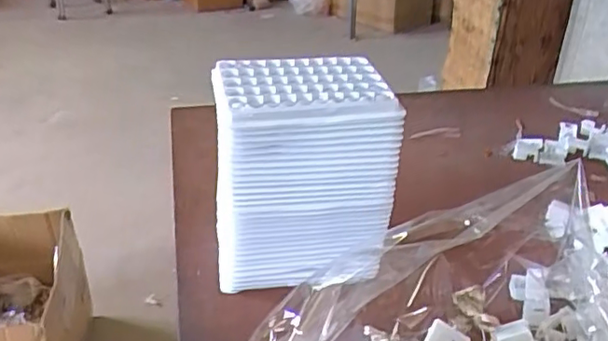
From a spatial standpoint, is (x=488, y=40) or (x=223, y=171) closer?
(x=223, y=171)

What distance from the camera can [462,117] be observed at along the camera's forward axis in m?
0.774

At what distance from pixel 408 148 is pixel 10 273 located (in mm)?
1000

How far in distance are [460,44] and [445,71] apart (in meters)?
0.101

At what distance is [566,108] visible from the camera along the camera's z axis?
2.628 ft

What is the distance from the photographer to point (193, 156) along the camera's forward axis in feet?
2.231

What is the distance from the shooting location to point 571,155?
2.284 ft

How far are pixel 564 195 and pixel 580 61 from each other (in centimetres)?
78.0

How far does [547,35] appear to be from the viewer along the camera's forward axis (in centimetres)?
136.4

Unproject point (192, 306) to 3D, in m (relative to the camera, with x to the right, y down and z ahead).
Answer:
(-0.087, 0.106, 0.472)

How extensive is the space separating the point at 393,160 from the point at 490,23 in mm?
1024

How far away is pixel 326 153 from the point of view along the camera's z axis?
0.438m

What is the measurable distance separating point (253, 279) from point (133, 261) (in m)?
1.237

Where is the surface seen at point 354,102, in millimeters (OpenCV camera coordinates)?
(36, -48, 424)

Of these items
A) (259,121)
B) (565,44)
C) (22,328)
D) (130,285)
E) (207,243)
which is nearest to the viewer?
(259,121)

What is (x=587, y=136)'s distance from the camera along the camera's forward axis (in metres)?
0.726

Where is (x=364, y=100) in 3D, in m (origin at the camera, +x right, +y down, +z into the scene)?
(0.043, -0.050, 0.427)

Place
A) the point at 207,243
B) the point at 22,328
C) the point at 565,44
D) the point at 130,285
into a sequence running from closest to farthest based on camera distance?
1. the point at 207,243
2. the point at 22,328
3. the point at 565,44
4. the point at 130,285

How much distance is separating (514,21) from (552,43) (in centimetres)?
11.1

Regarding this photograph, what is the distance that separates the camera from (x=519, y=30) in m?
1.352

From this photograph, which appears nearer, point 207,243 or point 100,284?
point 207,243

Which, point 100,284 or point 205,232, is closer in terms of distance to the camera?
point 205,232

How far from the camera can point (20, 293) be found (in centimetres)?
131.5
